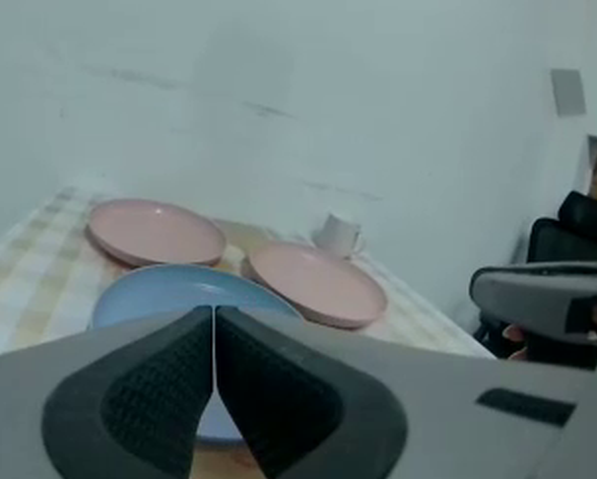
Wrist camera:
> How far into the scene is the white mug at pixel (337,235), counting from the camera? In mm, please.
About 715 millimetres
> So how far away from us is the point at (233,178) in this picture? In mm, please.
About 676 millimetres
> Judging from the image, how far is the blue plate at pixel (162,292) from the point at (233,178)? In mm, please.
About 395 millimetres
